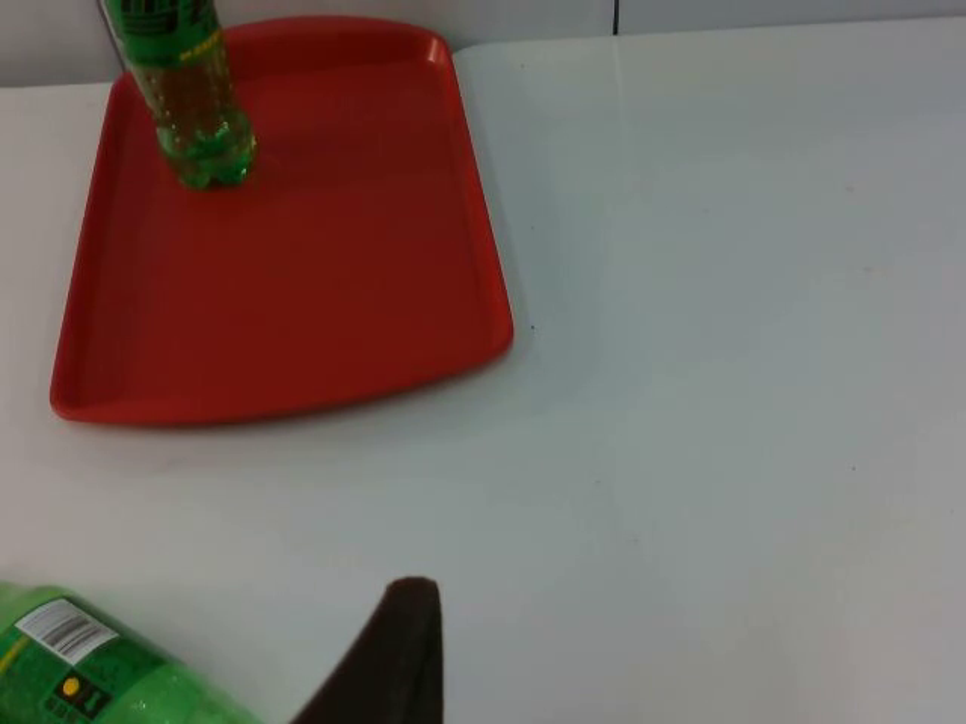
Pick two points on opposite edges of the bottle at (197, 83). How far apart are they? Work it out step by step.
Physical size ≈ 5.5 cm
Edges: (145, 100), (230, 74)
Size in pixels = √((230 − 145)² + (100 − 74)²) = 89 px
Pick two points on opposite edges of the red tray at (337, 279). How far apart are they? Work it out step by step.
Physical size ≈ 25.4 cm
Edges: (79, 248), (479, 186)
Size in pixels = √((479 − 79)² + (248 − 186)²) = 405 px
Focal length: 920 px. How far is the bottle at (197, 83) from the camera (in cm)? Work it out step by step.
Distance = focal length × physical size ÷ size in pixels = 920 × 5.5 ÷ 89 = 56.9 cm
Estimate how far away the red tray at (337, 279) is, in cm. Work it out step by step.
Distance = focal length × physical size ÷ size in pixels = 920 × 25.4 ÷ 405 = 57.7 cm
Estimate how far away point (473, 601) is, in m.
0.421
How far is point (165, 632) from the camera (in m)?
0.422
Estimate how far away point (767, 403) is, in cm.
48.2
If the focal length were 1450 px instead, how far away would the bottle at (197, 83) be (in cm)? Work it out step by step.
Distance = focal length × physical size ÷ size in pixels = 1450 × 5.5 ÷ 89 = 89.6 cm
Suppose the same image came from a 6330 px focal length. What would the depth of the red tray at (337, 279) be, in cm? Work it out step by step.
Distance = focal length × physical size ÷ size in pixels = 6330 × 25.4 ÷ 405 = 397.0 cm
